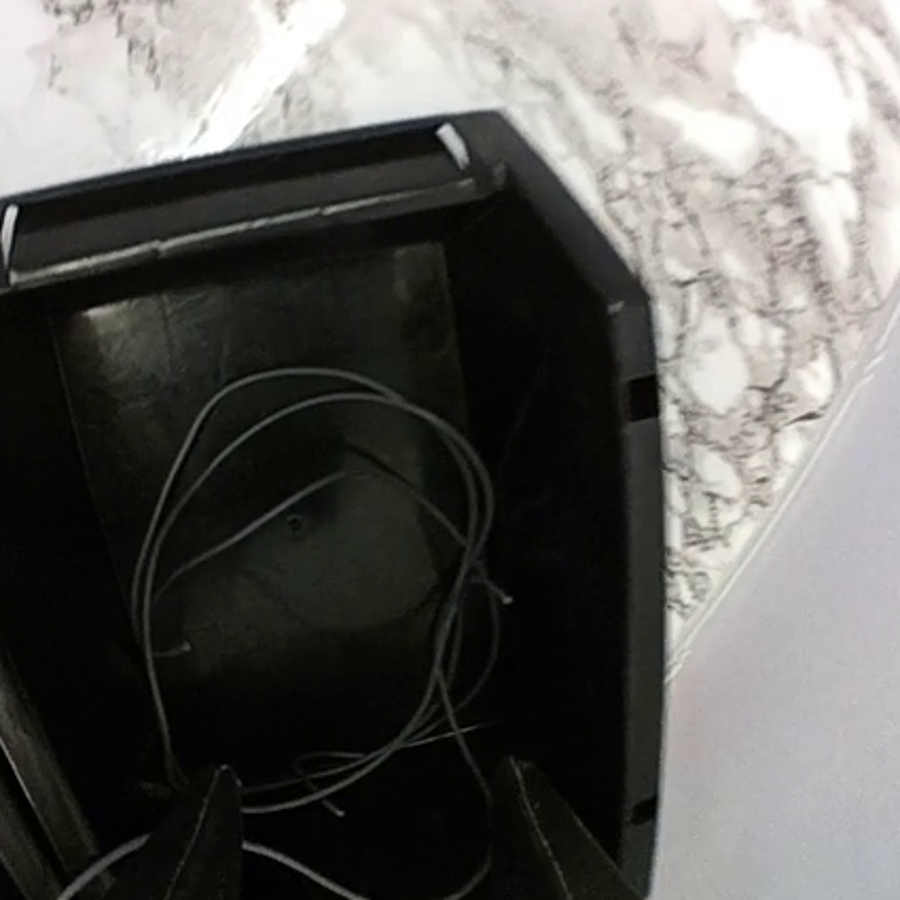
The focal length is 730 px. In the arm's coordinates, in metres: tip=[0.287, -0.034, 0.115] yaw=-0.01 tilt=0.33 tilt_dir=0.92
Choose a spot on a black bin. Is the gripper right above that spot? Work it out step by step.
Black bin: at (418, 257)
Spot straight below the gripper: (288, 564)
Gap right in the picture ≈ 0.033 m
Gap up in the picture ≈ 0.077 m
Picture right, in the arm's axes = (cos(yaw), sin(yaw)) = (cos(-0.01), sin(-0.01)) = (1.000, -0.010)
Picture up, in the arm's axes = (-sin(yaw), cos(yaw)) = (0.010, 1.000)
Move = gap right × picture right + gap up × picture up = 0.033 × (1.000, -0.010) + 0.077 × (0.010, 1.000) = (0.034, 0.077) m
Target = tip + move = (0.287, -0.034) + (0.034, 0.077) = (0.321, 0.043) m
Distance to move = √(0.034² + 0.077²) = 0.084 m
Lined up (within 0.02 m)? 0.084 ≥ 0.02, so no
